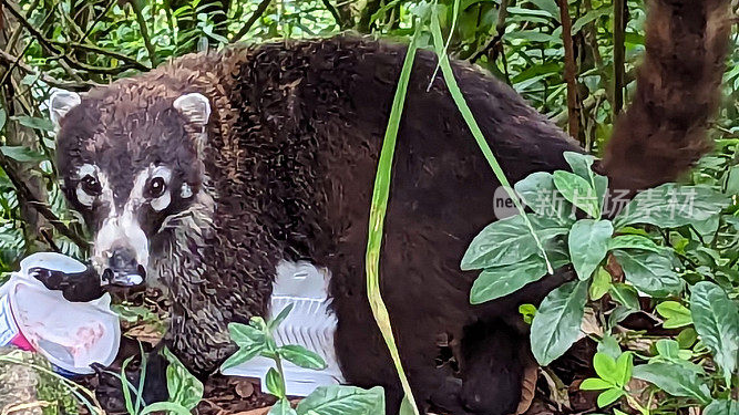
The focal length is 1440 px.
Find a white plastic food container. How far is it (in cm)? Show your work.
Location: (52, 319)
Endpoints: (0, 296), (117, 348)
Size in pixels = √((117 - 0)² + (348 - 296)²) = 128 px
Real size ≈ 10.8 cm
Depth = focal length × real size / size in pixels = 1440 × 10.8 / 128 = 121.5 cm
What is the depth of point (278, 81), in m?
1.238
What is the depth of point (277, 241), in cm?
121.0
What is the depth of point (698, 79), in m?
1.045
